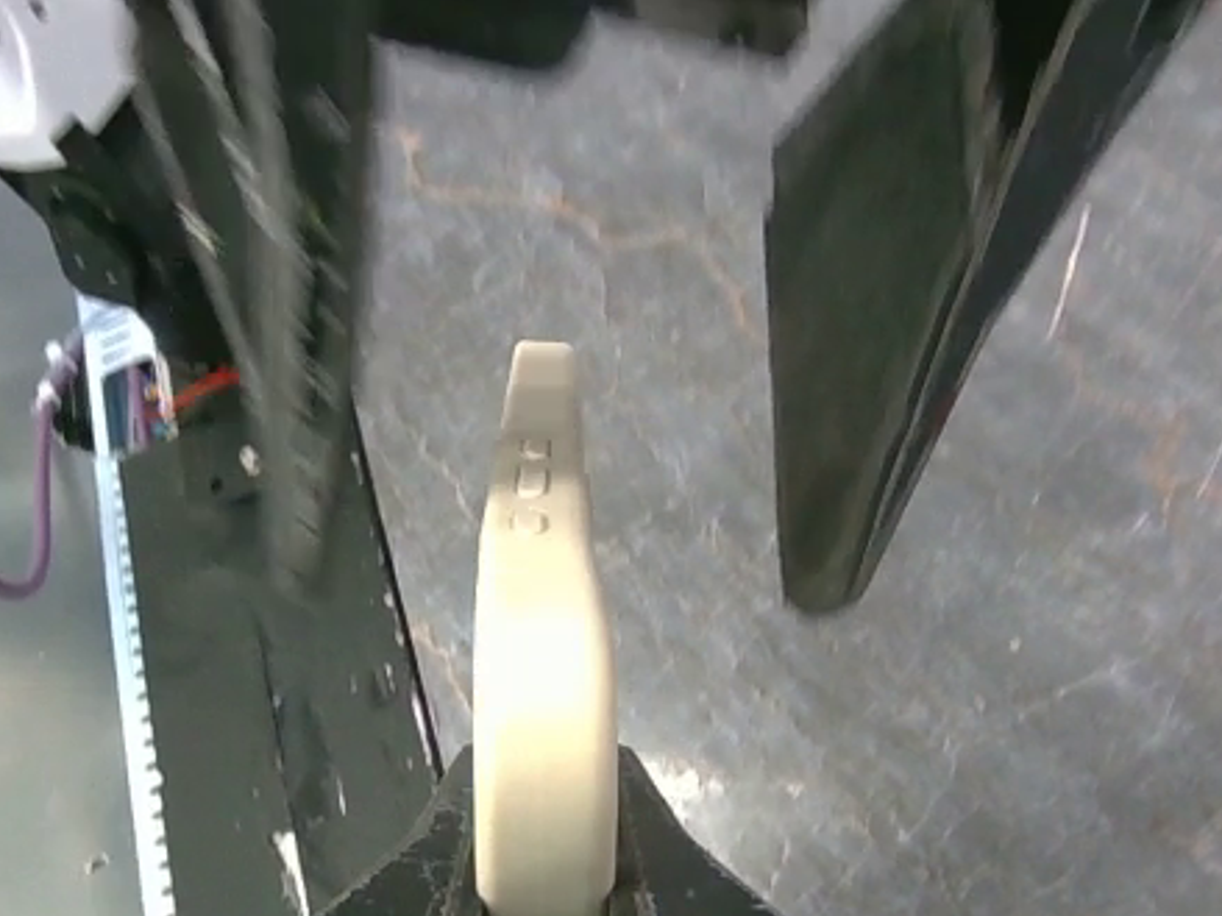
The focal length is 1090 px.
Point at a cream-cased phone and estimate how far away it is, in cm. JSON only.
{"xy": [546, 686], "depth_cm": 9.2}
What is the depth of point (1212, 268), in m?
0.44
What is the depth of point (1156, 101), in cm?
48.0
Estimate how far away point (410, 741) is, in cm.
43.4
